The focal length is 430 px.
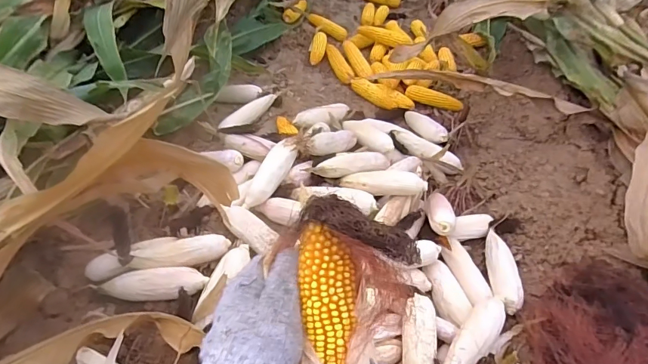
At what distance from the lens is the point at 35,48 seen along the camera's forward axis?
0.988m

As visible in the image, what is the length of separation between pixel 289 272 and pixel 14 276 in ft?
2.319

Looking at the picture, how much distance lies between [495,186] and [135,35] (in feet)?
3.705

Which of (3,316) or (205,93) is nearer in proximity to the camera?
(3,316)

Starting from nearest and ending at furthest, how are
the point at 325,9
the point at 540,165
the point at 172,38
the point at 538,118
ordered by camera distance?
the point at 172,38 < the point at 540,165 < the point at 538,118 < the point at 325,9

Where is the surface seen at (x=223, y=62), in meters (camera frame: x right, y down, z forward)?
(-0.298, -0.354, 1.263)

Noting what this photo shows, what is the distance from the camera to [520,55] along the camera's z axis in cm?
146.8

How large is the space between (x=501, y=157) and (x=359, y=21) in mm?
927

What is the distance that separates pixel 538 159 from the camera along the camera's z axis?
44.80 inches

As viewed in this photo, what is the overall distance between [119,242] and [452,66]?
121.0cm

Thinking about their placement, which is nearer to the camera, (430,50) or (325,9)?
(430,50)

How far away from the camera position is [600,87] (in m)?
1.127

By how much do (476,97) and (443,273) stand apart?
71.6cm

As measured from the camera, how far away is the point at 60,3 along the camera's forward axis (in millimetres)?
1070

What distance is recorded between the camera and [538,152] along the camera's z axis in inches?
45.51

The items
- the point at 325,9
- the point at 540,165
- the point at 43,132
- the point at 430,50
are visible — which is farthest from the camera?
the point at 325,9

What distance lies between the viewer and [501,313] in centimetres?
79.4

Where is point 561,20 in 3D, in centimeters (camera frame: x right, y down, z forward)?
(67.2, -45.8, 120.8)

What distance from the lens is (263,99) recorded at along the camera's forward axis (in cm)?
125.9

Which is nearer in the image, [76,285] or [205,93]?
[76,285]

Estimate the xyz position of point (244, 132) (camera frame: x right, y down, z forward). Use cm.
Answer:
(-20.4, -12.7, 109.4)

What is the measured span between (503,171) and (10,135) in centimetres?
109.5

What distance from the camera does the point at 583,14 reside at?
3.893 ft
